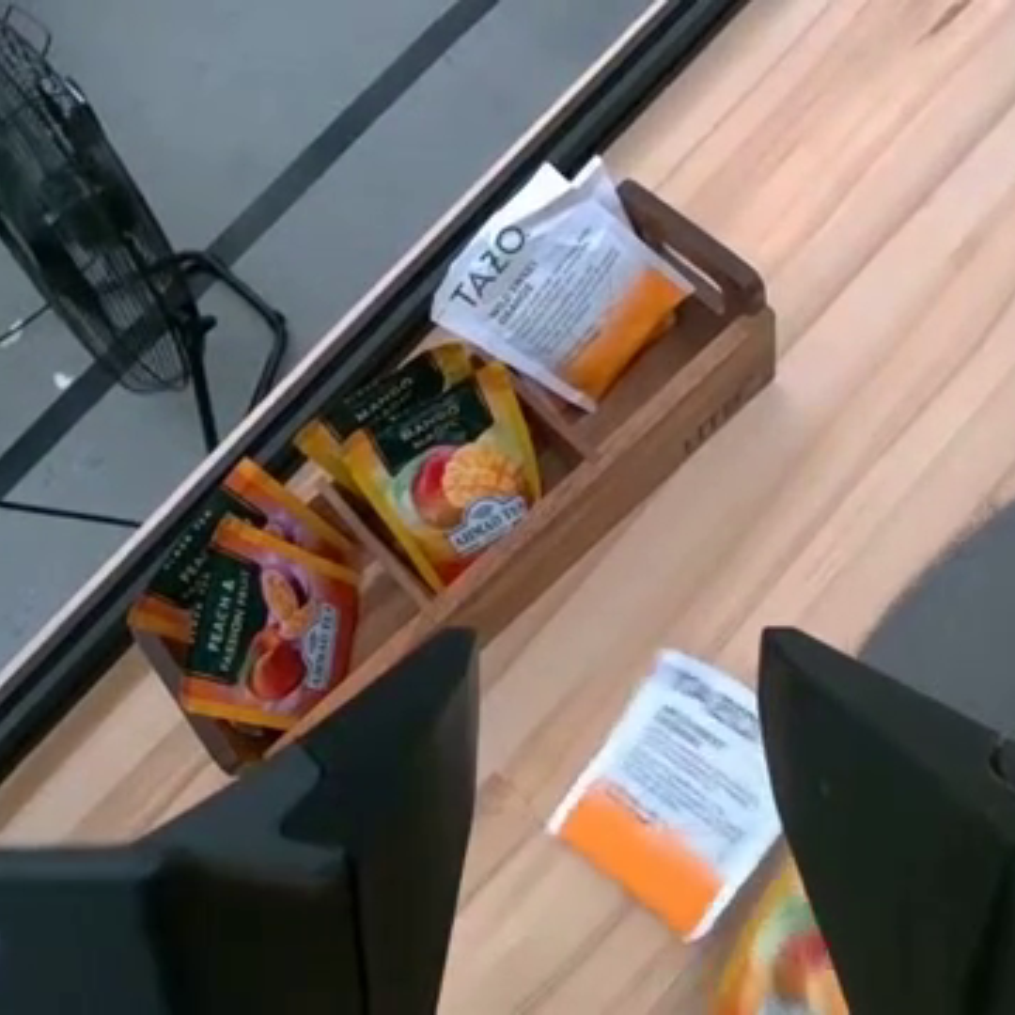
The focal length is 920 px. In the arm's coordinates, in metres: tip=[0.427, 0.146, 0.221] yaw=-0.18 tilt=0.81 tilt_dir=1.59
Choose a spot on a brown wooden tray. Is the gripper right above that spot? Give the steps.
Brown wooden tray: pixel (675, 424)
Where the gripper would land: (711, 850)
Offset right in the picture ≈ 0.000 m
Offset up in the picture ≈ 0.141 m
Picture right, in the arm's axes = (cos(yaw), sin(yaw)) = (cos(-0.18), sin(-0.18)) = (0.984, -0.179)
Picture up, in the arm's axes = (-sin(yaw), cos(yaw)) = (0.179, 0.984)
Move = offset right × picture right + offset up × picture up = 0.000 × (0.984, -0.179) + 0.141 × (0.179, 0.984) = (0.025, 0.139) m
New position = tip + move = (0.427, 0.146) + (0.025, 0.139) = (0.452, 0.285) m
Length of the move = √(0.025² + 0.139²) = 0.141 m
Lined up (within 0.02 m)? 0.141 ≥ 0.02, so no
